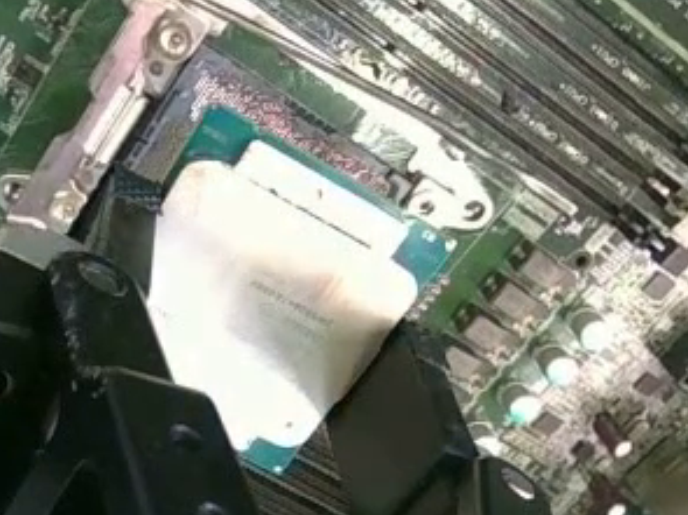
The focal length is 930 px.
Q1. Tell me: point x=341, y=199 or point x=612, y=52, which is nearer the camera?
A1. Point x=341, y=199.

Q2. Need depth of point x=500, y=43 from the camera.
A2. 0.22 m.

Q3. In three-dimensional space, how far apart are point x=465, y=199 and point x=50, y=308?
A3. 0.14 m.

